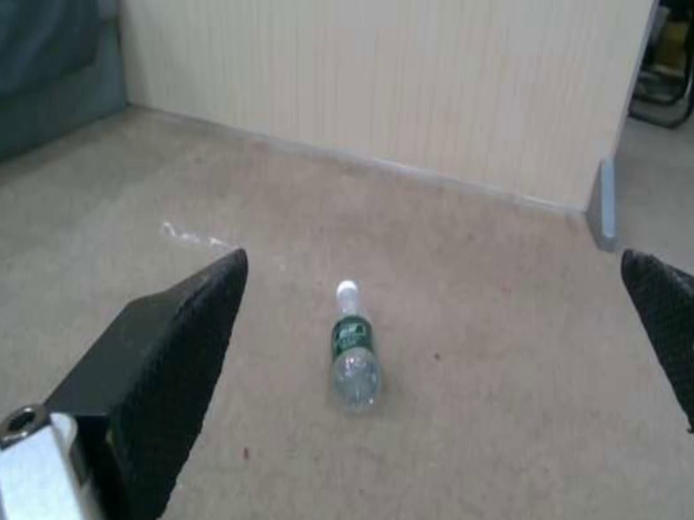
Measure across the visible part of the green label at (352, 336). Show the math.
Real span: about 4.8 cm
Edge pixels: (331, 338), (371, 335)
Span in the image = sqrt((371 - 331)^2 + (338 - 335)^2) = 40 px
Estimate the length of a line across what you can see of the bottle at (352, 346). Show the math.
Real span: about 4.9 cm
Edge pixels: (332, 346), (373, 346)
Span in the image = 373 - 332 = 41 px
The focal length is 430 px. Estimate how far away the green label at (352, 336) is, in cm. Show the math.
Depth = focal length * real span / span in the image = 430 * 4.8 / 40 = 51.6 cm
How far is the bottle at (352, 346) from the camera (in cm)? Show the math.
Depth = focal length * real span / span in the image = 430 * 4.9 / 41 = 51.4 cm
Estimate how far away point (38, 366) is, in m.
0.508
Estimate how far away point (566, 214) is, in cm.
104.5
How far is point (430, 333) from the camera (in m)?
0.649
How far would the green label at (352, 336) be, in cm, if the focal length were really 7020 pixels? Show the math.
Depth = focal length * real span / span in the image = 7020 * 4.8 / 40 = 842.4 cm
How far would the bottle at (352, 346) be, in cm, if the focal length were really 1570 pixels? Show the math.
Depth = focal length * real span / span in the image = 1570 * 4.9 / 41 = 187.6 cm
